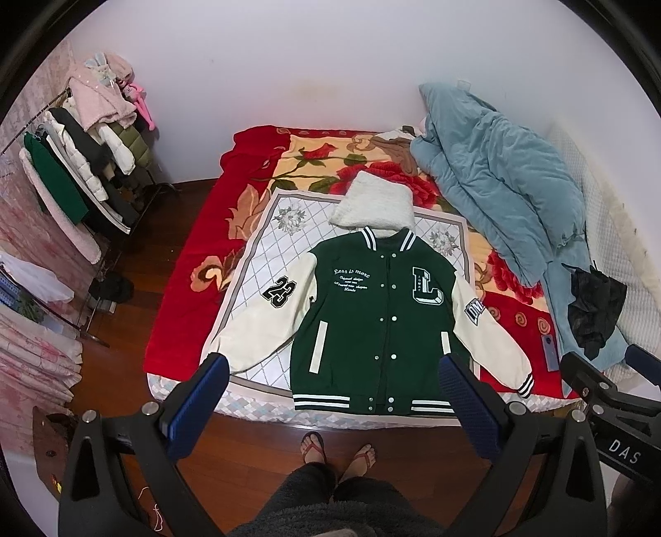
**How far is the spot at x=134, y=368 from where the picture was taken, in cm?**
107.2

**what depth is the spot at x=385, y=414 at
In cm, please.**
59.2

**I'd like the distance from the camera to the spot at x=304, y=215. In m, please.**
0.938

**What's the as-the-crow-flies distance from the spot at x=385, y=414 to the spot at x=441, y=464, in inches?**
31.1

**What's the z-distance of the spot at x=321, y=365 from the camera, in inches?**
25.3

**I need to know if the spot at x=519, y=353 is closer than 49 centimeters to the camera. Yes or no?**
No

